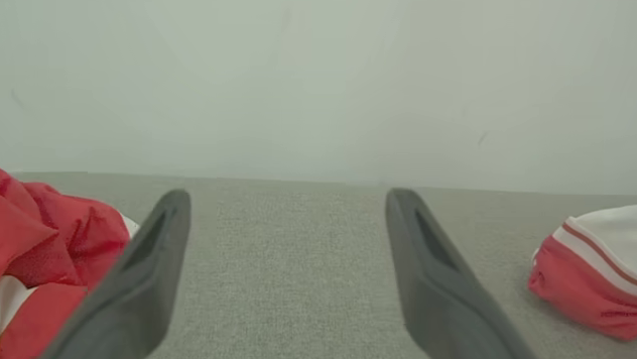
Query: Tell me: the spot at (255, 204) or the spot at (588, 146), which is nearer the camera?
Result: the spot at (255, 204)
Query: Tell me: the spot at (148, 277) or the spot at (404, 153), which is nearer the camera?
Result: the spot at (148, 277)
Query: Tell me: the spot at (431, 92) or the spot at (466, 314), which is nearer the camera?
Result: the spot at (466, 314)
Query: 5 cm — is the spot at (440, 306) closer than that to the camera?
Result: no
